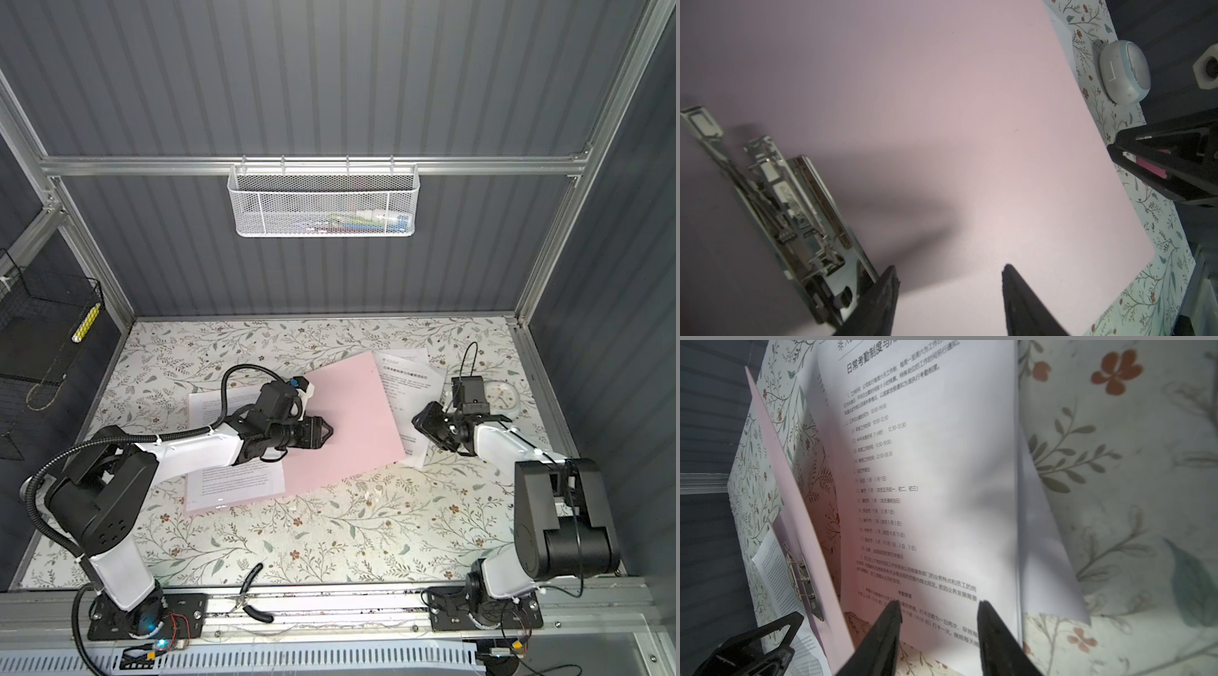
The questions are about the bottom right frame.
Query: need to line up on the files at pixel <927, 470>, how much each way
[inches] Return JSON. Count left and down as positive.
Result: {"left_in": 0.3, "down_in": -1.7}
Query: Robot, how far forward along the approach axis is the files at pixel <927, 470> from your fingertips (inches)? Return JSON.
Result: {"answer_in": 3.1}
